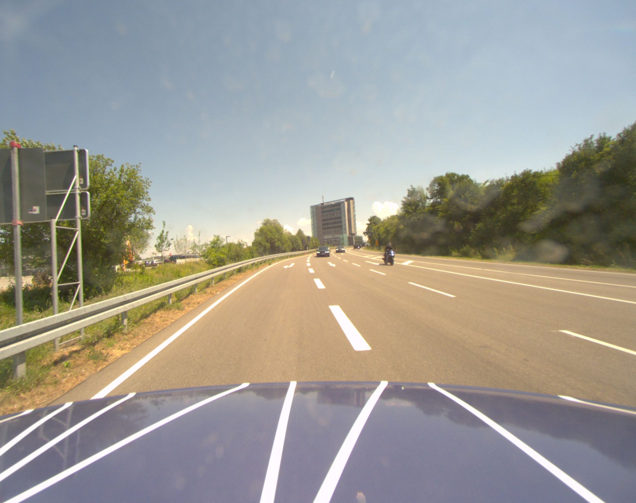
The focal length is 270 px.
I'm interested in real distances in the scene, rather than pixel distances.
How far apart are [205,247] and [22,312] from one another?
78.1ft

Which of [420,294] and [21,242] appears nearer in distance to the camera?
[420,294]

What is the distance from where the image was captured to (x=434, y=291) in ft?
31.0

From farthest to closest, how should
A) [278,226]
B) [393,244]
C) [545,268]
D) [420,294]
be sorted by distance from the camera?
[278,226] → [393,244] → [545,268] → [420,294]

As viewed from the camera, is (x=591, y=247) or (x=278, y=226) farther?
(x=278, y=226)

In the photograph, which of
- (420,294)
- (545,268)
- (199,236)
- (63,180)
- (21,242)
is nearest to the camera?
(63,180)

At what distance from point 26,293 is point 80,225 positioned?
1109 centimetres

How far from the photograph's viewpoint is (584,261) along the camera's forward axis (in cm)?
1779

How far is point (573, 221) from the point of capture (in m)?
20.0

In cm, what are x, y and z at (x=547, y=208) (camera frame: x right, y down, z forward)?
(1680, -318, 2154)

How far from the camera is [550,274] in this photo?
540 inches

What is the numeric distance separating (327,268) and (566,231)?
16199 mm

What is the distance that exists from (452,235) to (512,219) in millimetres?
7577

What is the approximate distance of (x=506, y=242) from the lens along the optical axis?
978 inches

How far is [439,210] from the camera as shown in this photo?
1414 inches

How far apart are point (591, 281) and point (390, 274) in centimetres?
741

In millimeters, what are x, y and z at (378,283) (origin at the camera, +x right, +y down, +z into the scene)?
(2414, 1343, 11416)

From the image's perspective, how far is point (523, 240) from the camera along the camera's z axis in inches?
912

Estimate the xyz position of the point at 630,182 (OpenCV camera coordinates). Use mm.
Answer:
(17500, -3906, 16880)

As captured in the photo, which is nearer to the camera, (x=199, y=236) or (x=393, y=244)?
(x=199, y=236)

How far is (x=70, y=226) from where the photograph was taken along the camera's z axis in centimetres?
440

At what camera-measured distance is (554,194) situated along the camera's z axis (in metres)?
20.3

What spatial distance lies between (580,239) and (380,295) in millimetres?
17763
